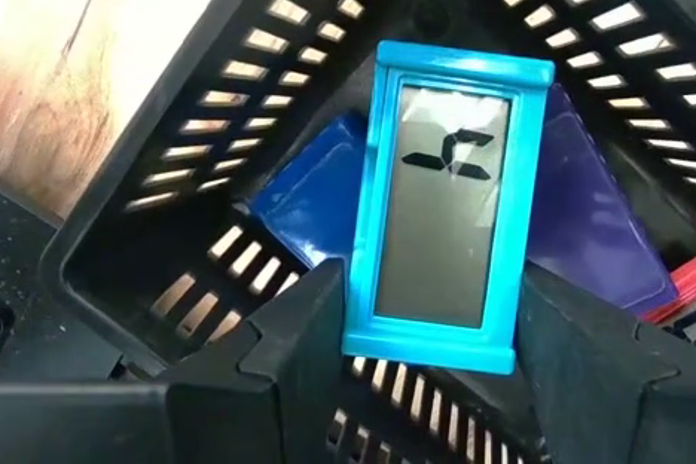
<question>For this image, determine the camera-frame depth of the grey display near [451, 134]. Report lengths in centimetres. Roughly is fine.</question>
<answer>I'd say 9 centimetres.</answer>
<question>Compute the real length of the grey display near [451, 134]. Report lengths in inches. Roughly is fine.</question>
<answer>I'd put the grey display near [451, 134] at 2 inches.</answer>
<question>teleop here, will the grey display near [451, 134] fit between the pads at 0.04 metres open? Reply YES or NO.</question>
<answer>YES</answer>
